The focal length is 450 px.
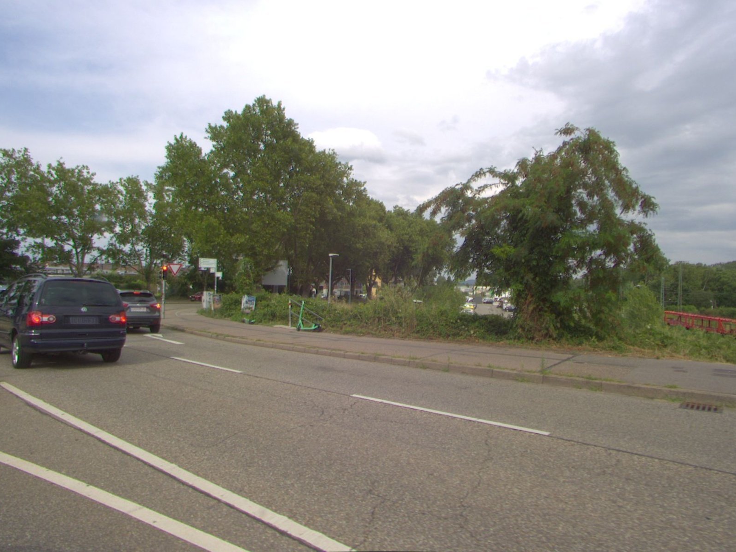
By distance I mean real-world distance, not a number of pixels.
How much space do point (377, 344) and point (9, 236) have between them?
51815mm

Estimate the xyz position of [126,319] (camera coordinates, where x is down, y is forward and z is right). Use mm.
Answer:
(852, 9365, -4932)

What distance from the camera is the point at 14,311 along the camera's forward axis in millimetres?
9030

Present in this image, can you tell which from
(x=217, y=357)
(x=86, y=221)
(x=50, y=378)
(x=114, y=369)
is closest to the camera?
(x=50, y=378)

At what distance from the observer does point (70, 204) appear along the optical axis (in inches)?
2000

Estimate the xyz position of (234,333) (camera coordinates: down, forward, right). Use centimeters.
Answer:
(200, 1649, -483)

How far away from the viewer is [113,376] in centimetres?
792

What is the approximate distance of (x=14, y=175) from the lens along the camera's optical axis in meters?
44.3

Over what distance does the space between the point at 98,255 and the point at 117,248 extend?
239cm

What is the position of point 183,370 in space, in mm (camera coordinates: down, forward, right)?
(1759, 8821, -3572)

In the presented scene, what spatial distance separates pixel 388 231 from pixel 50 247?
1743 inches

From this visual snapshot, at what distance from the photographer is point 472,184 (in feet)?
39.5

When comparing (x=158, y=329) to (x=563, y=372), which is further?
(x=158, y=329)

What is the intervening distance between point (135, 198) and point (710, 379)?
222 ft

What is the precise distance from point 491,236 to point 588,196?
9.25 feet

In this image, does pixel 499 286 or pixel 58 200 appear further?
pixel 58 200

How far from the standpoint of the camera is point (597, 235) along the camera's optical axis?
11.1 metres

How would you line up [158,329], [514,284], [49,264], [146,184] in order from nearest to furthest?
1. [514,284]
2. [158,329]
3. [49,264]
4. [146,184]

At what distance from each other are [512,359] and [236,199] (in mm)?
43411

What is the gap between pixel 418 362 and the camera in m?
9.99

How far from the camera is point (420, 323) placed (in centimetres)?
1532

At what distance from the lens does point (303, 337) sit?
1500cm

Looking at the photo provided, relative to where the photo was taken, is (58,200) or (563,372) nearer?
(563,372)
